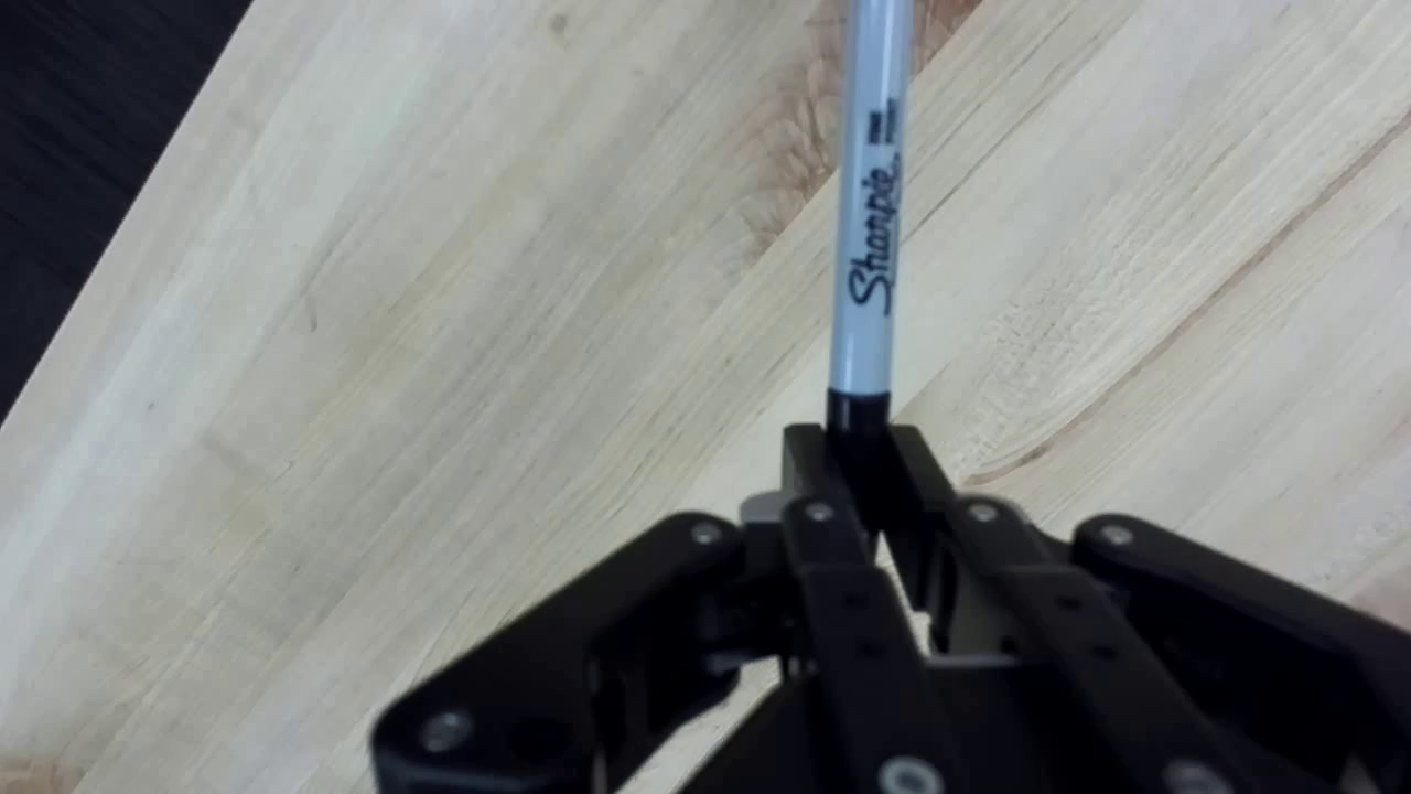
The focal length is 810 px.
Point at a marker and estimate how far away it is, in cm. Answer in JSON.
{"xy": [879, 194], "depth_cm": 15.1}
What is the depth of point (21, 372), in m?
1.29
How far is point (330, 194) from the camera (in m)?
0.31
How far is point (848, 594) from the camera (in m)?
0.10
